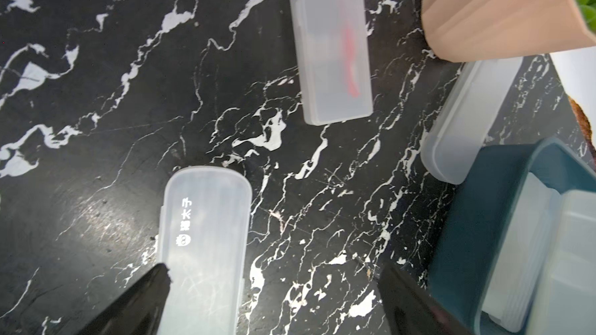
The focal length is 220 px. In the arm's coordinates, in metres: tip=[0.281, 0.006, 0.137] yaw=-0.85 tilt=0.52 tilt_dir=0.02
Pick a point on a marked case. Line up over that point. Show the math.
Marked case: pixel (206, 248)
Where the gripper would land: (232, 199)
Offset right in the picture ≈ -0.024 m
Offset up in the picture ≈ -0.038 m
Picture right, in the arm's axes = (cos(yaw), sin(yaw)) = (cos(-0.85), sin(-0.85)) = (0.660, -0.751)
Picture up, in the arm's axes = (-sin(yaw), cos(yaw)) = (0.751, 0.660)
Move = offset right * picture right + offset up * picture up = -0.024 * (0.660, -0.751) + (-0.038) * (0.751, 0.660) = (-0.044, -0.007) m
New position = tip + move = (0.281, 0.006) + (-0.044, -0.007) = (0.237, -0.001) m
Length of the move = sqrt((-0.044)^2 + (-0.007)^2) = 0.045 m
Lined up already (within 0.02 m)? 0.045 >= 0.02, so no
